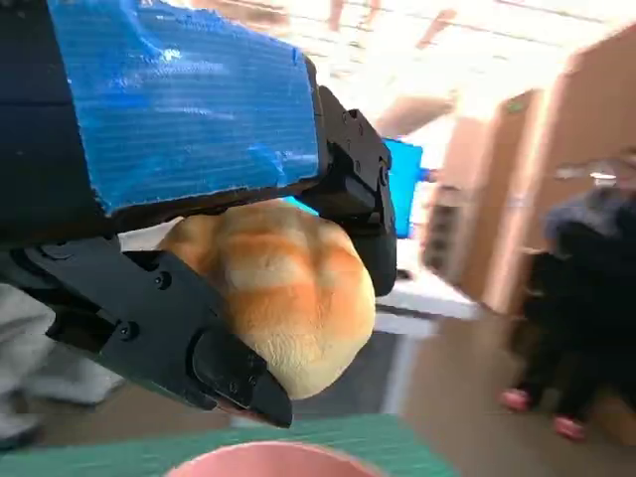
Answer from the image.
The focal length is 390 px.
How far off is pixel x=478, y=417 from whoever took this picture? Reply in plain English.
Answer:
It's roughly 2.09m from the lens.
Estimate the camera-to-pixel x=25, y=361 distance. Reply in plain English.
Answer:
That's 1.21m.
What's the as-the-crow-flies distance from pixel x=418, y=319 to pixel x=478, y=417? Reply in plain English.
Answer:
Estimated: 1.28m.
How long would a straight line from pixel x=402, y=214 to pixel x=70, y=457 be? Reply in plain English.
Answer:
They're about 1.19m apart.
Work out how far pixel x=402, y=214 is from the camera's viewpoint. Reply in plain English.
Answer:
Its depth is about 1.38m.
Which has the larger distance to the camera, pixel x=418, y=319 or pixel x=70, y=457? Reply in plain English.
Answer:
It would be pixel x=418, y=319.
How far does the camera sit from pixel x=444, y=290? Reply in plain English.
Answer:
That's 1.31m.
